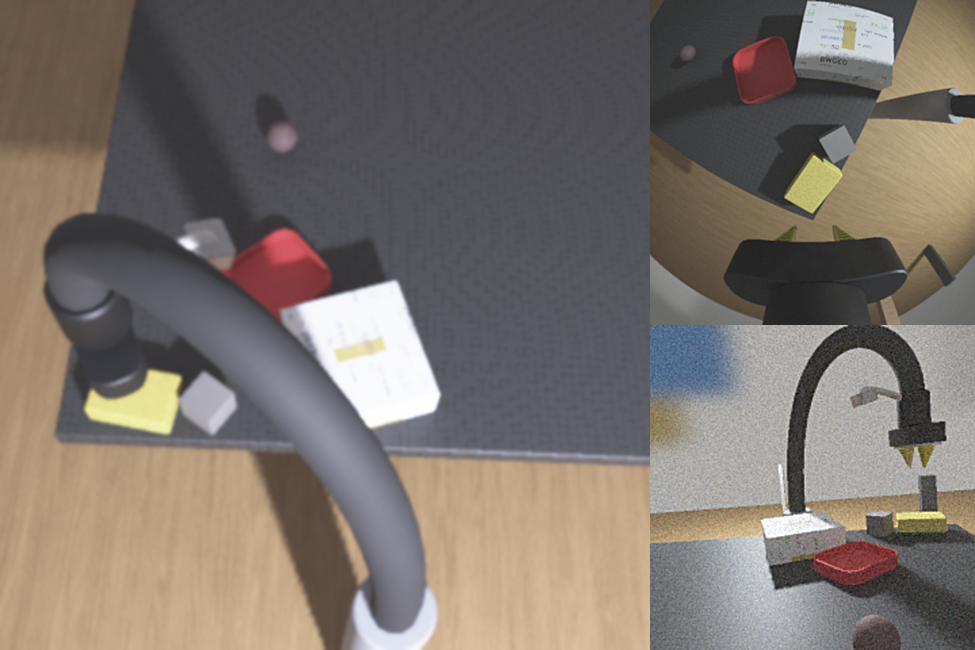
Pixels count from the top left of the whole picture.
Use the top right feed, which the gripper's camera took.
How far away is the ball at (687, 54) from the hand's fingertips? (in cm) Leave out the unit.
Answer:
42.3
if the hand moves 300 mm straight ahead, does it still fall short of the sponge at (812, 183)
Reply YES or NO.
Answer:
NO.
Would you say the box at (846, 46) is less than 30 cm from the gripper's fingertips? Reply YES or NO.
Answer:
YES.
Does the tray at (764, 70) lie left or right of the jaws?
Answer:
left
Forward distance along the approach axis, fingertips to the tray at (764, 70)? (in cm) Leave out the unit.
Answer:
13.9
